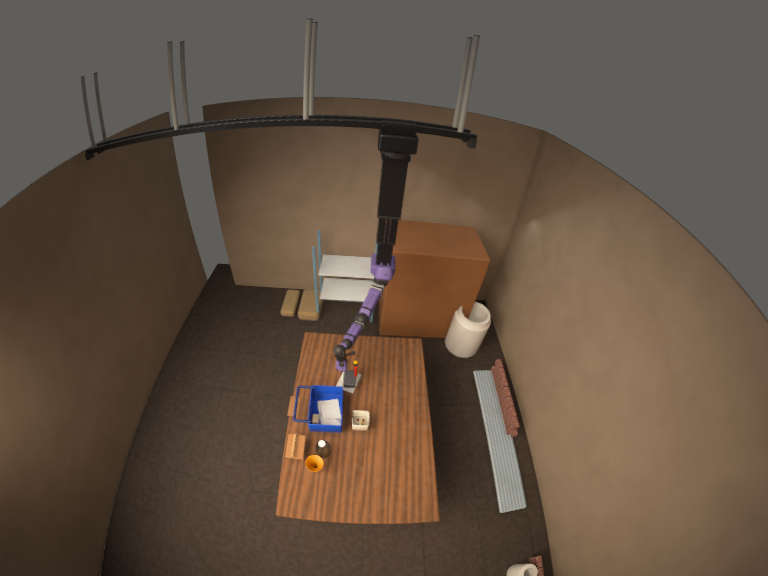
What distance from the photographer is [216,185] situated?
2967 mm

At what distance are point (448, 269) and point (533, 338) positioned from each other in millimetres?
1149

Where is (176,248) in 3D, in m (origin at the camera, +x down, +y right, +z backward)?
(-0.479, -2.517, -3.069)

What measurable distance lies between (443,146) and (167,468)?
4160mm

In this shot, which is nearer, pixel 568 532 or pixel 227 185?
pixel 568 532

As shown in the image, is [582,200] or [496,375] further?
[496,375]

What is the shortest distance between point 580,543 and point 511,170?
3621mm

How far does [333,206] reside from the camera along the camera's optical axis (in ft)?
10.596

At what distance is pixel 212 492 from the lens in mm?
1943

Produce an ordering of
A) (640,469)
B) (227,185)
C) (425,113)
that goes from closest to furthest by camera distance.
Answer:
1. (640,469)
2. (425,113)
3. (227,185)

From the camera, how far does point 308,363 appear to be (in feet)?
7.428

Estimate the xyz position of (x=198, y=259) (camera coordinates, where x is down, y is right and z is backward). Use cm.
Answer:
(-39.4, -256.4, -364.8)

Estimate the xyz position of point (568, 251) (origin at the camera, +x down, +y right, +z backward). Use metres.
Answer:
(-0.321, 1.625, -2.323)

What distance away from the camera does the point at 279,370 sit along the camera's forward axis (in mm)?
3039

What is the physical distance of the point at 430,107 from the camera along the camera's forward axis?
2.522m

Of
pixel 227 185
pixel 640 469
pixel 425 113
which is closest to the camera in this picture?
pixel 640 469

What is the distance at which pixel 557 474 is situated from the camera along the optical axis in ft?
6.603

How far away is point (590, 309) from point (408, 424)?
5.397 feet

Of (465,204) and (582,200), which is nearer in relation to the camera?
(582,200)

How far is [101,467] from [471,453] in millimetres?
3517

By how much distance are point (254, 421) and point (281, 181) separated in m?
2.479

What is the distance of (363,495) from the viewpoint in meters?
1.554

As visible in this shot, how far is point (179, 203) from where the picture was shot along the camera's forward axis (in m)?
3.005
